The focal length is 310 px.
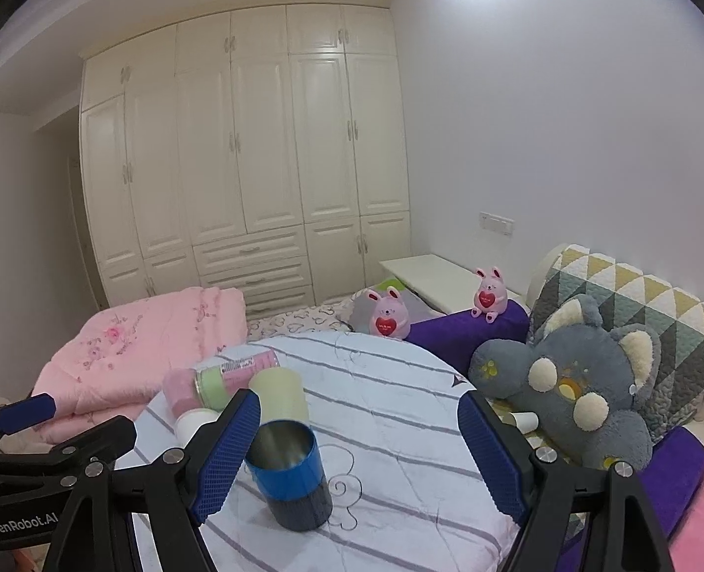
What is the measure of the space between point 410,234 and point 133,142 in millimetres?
2149

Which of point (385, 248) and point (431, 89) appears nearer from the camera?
point (431, 89)

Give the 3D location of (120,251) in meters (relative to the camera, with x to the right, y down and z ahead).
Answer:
(-1.622, -0.287, 1.690)

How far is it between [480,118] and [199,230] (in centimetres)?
179.7

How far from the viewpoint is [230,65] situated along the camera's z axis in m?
1.554

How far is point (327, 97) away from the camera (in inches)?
71.42

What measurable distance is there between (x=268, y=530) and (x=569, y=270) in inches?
39.88

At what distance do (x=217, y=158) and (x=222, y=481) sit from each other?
2073mm

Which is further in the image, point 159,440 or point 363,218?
point 363,218

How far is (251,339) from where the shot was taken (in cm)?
150.0

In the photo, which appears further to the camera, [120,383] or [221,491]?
[120,383]

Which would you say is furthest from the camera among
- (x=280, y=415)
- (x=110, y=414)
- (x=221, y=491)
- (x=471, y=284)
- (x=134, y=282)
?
(x=134, y=282)

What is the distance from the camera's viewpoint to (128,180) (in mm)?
1580

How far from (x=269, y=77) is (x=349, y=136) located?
717 mm

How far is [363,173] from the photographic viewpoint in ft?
6.744

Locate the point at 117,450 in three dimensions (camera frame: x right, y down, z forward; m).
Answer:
(-0.106, 0.070, 0.091)

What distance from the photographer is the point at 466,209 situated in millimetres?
1557

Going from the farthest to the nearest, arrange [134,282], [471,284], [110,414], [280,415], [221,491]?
[134,282]
[471,284]
[110,414]
[280,415]
[221,491]

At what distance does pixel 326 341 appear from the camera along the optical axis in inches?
23.11

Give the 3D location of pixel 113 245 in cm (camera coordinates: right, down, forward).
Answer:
(-167.9, -33.0, 166.1)

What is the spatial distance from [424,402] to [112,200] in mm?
2257

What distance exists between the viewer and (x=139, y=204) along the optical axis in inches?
65.20

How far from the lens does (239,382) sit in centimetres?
40.5
